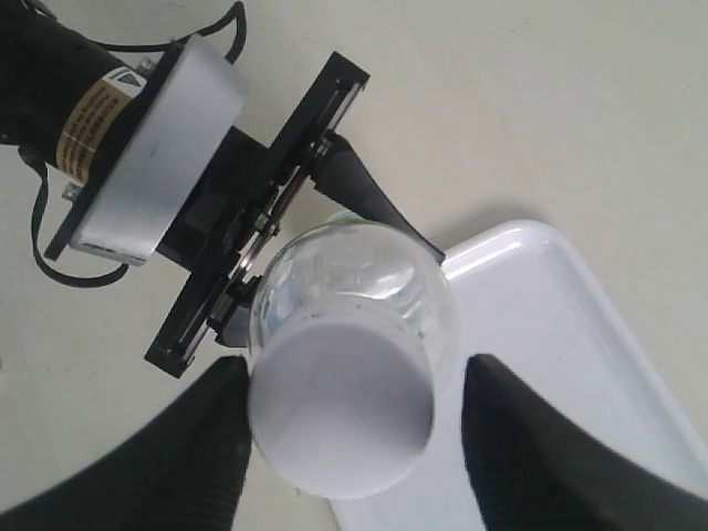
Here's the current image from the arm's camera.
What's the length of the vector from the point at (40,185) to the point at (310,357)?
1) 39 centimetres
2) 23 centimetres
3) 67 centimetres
1)

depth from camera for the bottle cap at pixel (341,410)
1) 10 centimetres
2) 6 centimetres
1)

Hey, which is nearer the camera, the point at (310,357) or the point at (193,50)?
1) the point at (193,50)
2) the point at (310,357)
2)

